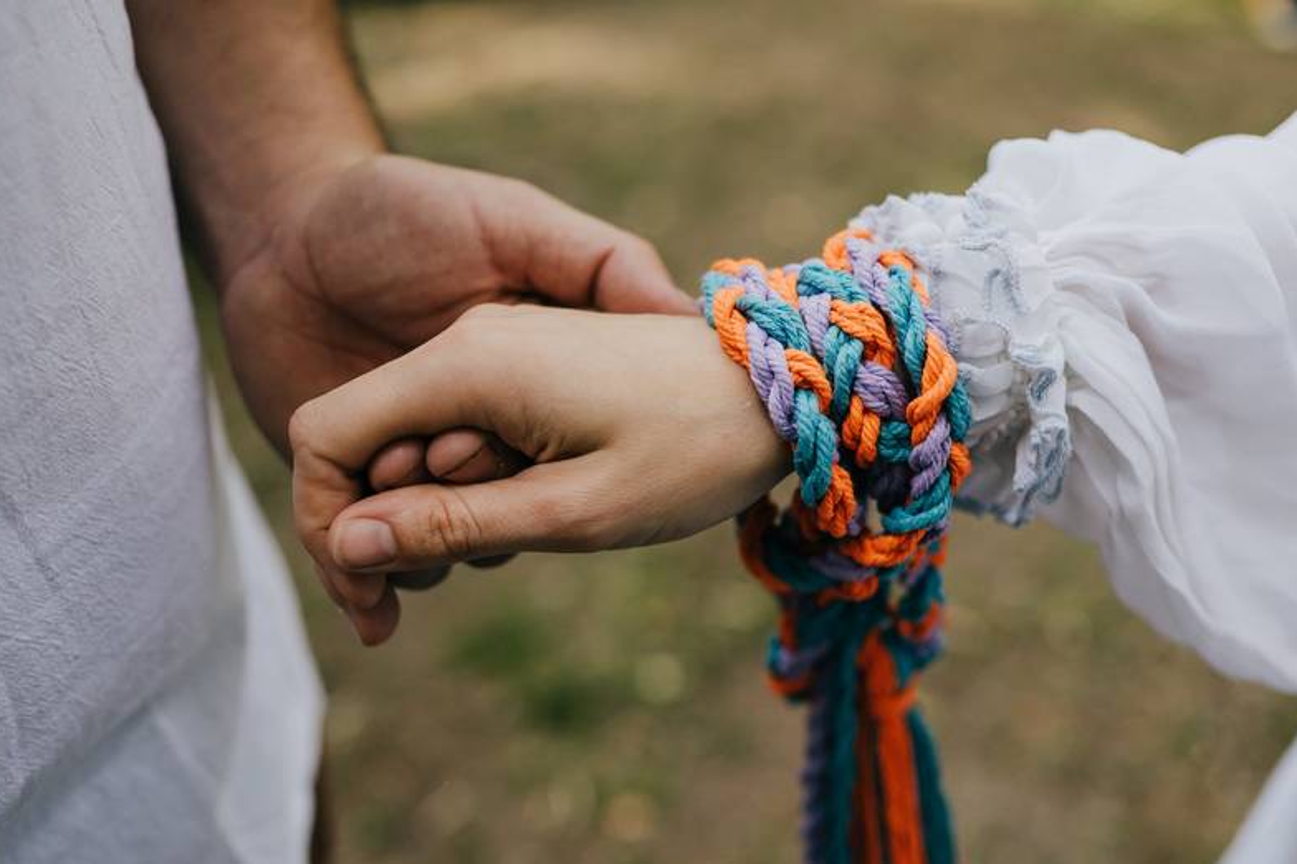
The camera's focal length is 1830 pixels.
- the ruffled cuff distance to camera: 16 in
